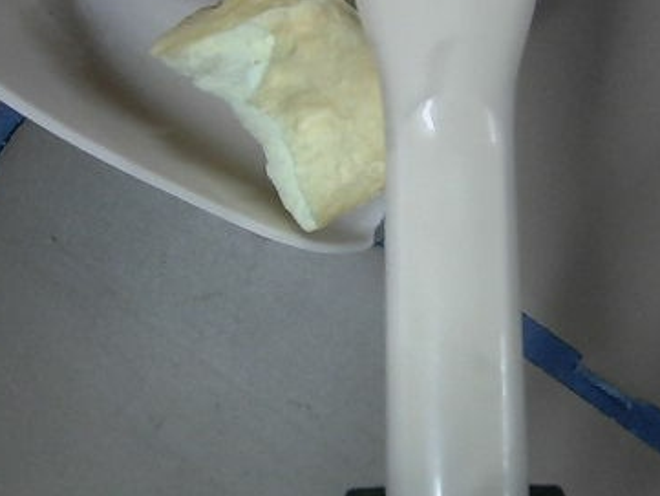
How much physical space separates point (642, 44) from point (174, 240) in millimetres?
143

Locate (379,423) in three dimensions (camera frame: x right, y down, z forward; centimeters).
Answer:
(1.4, 5.1, 24.8)

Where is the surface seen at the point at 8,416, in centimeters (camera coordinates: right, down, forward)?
(-9.9, 5.2, 27.0)

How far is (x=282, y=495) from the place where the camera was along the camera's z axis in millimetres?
256

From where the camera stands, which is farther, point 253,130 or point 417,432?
point 253,130

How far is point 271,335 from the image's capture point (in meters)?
0.251

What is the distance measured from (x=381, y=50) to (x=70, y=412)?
17.0 centimetres

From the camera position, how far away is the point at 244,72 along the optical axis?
0.202 meters

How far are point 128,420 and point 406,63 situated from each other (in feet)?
0.532

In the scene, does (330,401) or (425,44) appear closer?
(425,44)

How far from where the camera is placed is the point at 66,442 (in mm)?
268

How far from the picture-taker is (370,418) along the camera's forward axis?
0.249m

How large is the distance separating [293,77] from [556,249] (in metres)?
0.089

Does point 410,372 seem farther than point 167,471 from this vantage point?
No

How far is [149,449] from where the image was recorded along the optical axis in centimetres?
26.3

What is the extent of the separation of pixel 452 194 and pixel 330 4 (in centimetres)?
7.1

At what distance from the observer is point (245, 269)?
25.0 cm

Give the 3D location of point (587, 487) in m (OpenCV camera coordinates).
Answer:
(0.073, 0.068, 0.239)

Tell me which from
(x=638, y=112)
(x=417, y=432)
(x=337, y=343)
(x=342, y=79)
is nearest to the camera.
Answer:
(x=417, y=432)

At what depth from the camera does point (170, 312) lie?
0.841ft

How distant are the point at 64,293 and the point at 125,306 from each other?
0.019 m

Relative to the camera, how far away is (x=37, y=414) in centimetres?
26.8

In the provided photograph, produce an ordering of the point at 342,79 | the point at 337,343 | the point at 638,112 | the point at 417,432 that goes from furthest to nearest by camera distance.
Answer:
the point at 337,343 > the point at 638,112 > the point at 342,79 > the point at 417,432
